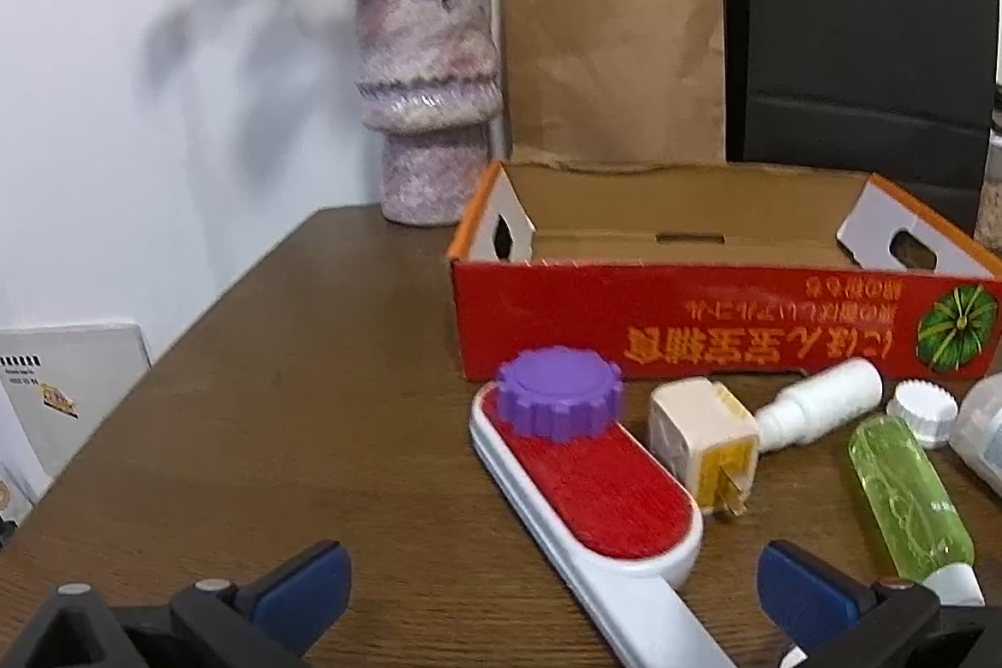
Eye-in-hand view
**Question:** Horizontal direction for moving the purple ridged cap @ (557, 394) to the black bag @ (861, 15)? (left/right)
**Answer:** right

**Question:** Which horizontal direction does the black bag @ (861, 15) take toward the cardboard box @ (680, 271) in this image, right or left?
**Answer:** left

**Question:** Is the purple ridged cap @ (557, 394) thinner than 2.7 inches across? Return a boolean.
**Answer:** true

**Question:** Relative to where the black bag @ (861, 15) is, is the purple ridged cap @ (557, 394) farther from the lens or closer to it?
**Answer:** closer

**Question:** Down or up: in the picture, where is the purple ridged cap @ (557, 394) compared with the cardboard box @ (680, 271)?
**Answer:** down

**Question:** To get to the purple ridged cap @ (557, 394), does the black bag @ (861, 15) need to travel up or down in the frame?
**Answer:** down

